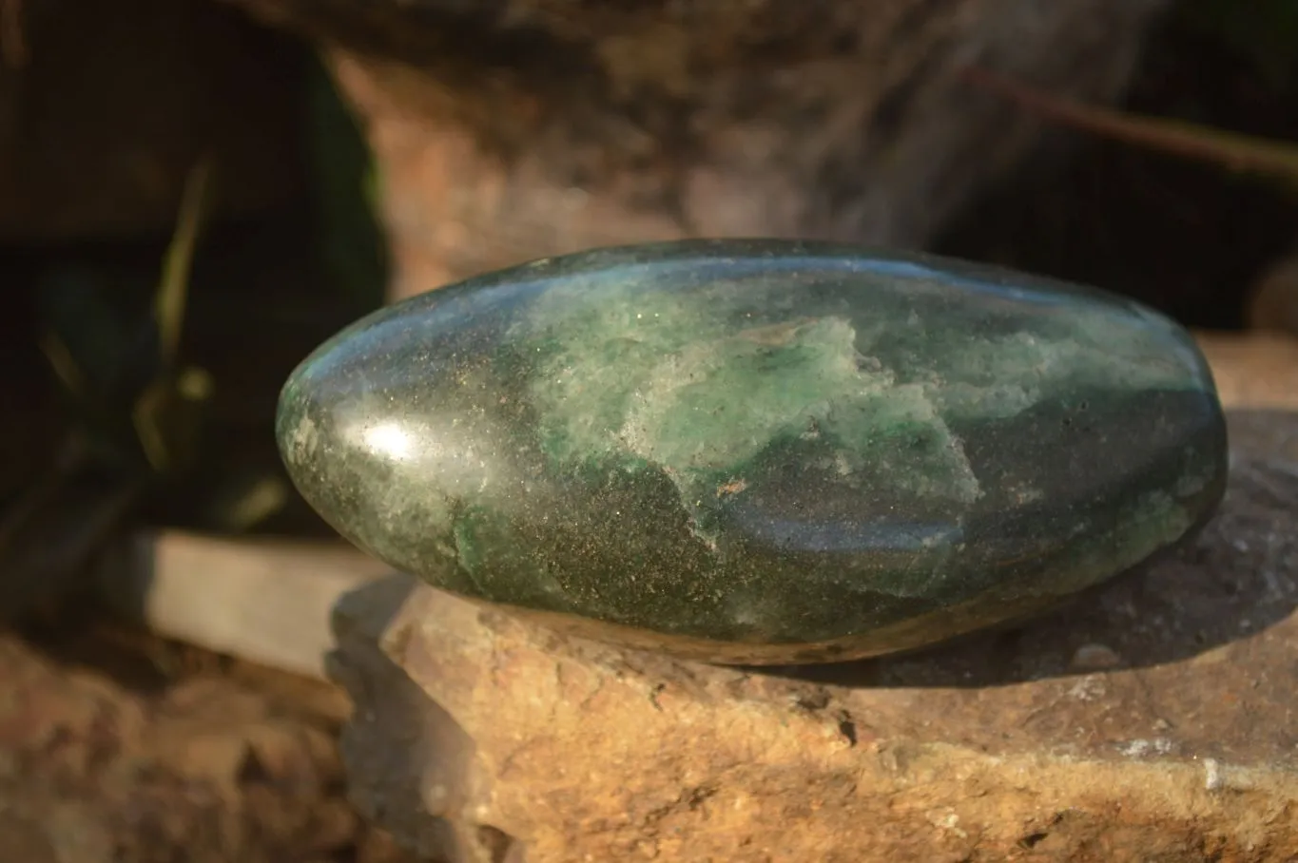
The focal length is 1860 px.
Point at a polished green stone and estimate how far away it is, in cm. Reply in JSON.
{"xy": [757, 443], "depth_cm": 23.1}
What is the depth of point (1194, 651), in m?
0.254
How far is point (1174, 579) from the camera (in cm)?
26.6
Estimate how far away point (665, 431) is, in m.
0.232
